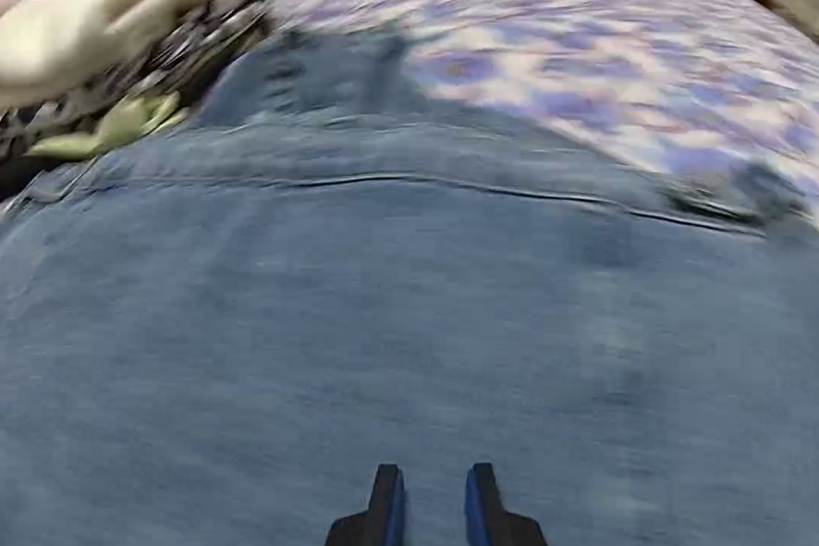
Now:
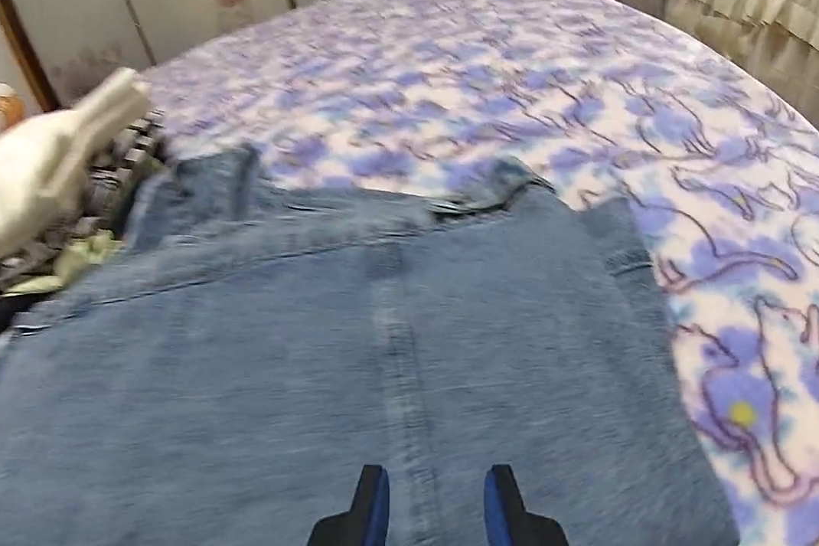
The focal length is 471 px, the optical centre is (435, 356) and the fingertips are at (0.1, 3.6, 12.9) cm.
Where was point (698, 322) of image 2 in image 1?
out of view
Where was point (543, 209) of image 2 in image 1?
[811, 247]
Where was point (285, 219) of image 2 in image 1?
[447, 132]
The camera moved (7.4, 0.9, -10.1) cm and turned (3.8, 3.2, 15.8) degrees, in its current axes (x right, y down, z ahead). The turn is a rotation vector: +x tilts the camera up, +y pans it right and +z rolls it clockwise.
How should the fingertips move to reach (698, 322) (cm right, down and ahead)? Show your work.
Match in image 1: out of view, so can't triangulate
Depth ≈ 22.2 cm
Right of the camera ≈ 14.0 cm
Down from the camera ≈ -1.9 cm
From the fingertips = (right, down, depth) − fingertips = (14.0, -1.9, 22.2) − (0.1, 3.6, 12.9) = (13.9, -5.5, 9.3) cm
If I closed now, would that point be between the fingertips? no
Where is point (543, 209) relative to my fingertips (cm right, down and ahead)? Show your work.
Match in image 1: (811, 247)
Lens distortion: too large to triangulate
Depth ≈ 27.6 cm
Right of the camera ≈ 6.7 cm
Down from the camera ≈ -9.1 cm
From the fingertips = (right, down, depth) − fingertips = (6.7, -9.1, 27.6) − (0.1, 3.6, 12.9) = (6.6, -12.7, 14.7) cm
If I closed now, would that point be between the fingertips? no
